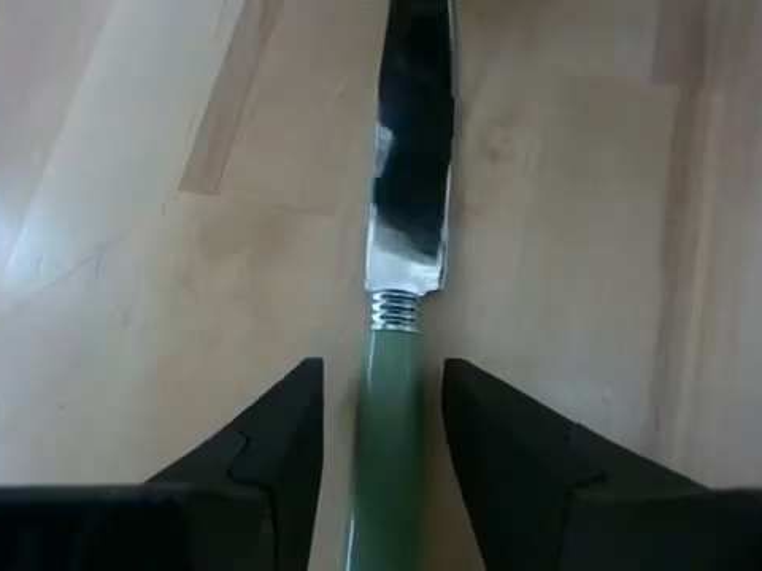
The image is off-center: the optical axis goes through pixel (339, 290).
Report the vector from the camera to the green handle as three numbers in m, with axes x forward, y left, z up.
(0.098, -0.008, -0.049)

how far away is the silver blade from the gripper's fingertips in x, y and z? use m and camera axes x forward, y left, z up, measuring from the fingertips.
(0.002, -0.005, 0.032)

